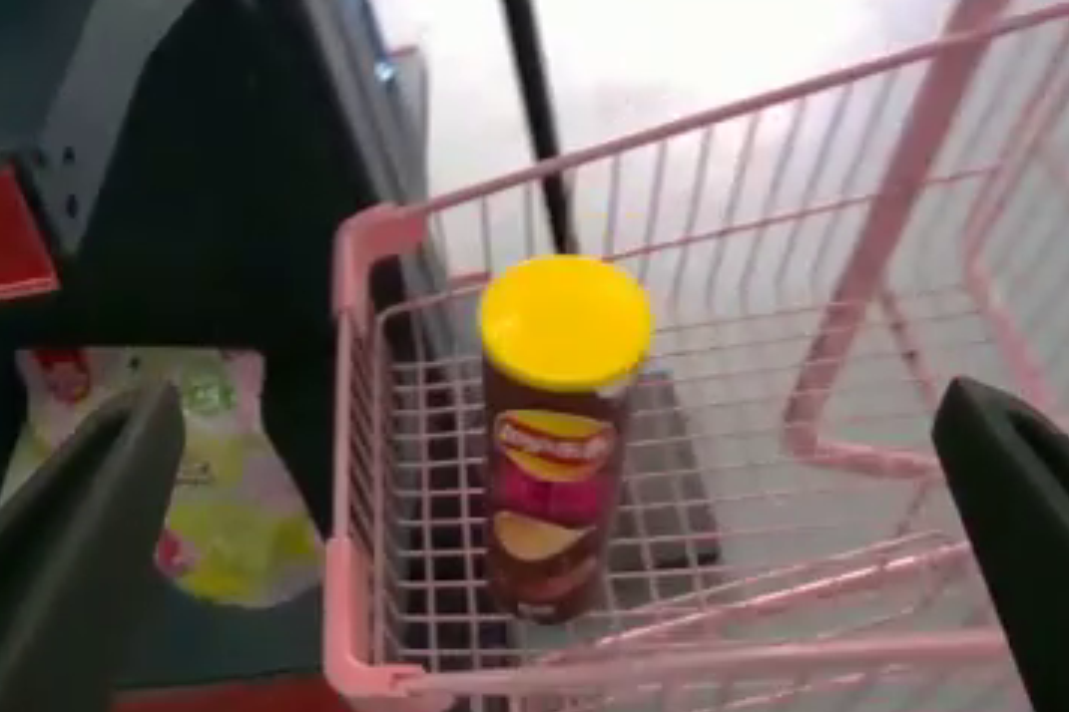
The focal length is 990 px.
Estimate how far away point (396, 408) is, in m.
0.658
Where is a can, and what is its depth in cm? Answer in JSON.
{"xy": [564, 321], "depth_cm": 38.8}
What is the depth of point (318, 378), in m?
0.799
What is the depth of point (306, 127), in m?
0.661
